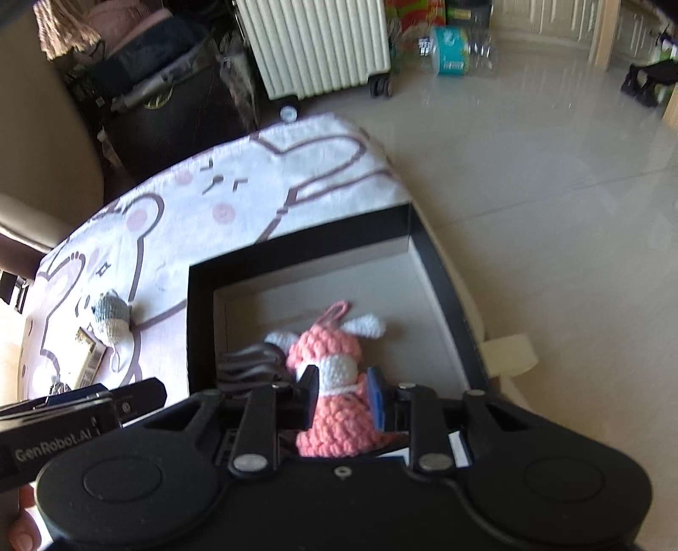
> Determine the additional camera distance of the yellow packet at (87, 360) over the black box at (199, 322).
Roughly 0.040 meters farther from the camera.
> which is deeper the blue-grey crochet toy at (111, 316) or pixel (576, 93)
Pixel (576, 93), it's more distant.
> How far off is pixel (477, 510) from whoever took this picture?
Depth: 0.042 meters.
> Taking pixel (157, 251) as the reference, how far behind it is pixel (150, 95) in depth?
It's 0.183 meters farther away.
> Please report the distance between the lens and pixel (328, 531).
The camera is 0.040 meters from pixel (328, 531).
